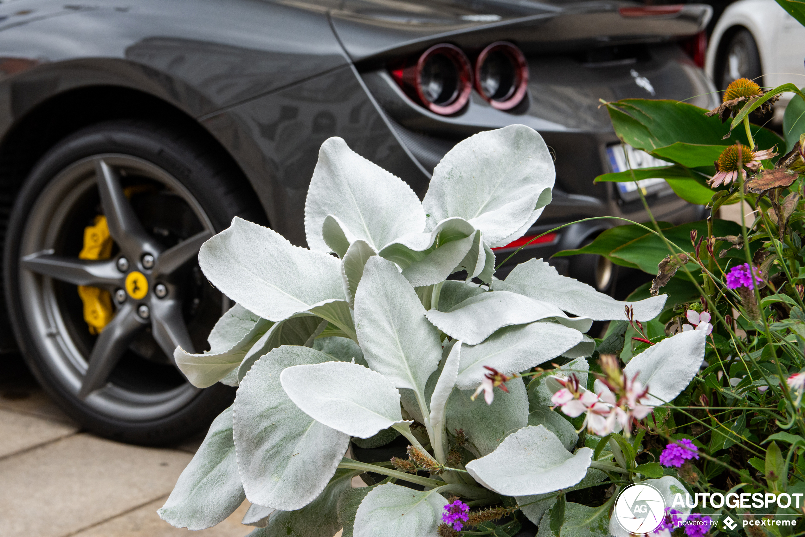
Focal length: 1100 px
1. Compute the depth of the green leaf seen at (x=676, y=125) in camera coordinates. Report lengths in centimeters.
About 161.5 cm.
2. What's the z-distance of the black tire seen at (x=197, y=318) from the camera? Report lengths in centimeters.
The black tire seen at (x=197, y=318) sits about 261.2 cm away.
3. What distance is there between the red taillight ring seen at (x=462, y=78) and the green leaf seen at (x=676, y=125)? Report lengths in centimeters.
Approximately 78.2 cm.
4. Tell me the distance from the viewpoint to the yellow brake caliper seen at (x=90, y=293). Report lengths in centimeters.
274.3 cm.
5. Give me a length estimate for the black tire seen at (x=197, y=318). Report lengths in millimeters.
It comes to about 753 mm.
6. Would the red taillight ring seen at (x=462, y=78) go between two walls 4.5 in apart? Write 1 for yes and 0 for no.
0
